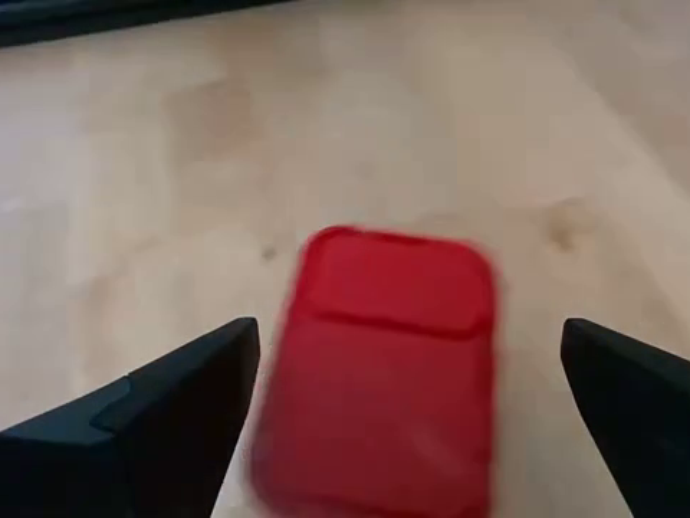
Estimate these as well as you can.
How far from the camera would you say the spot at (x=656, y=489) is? 2.9 inches.
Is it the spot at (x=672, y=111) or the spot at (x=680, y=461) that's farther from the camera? The spot at (x=672, y=111).
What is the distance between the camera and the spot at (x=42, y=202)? 8.7 inches.
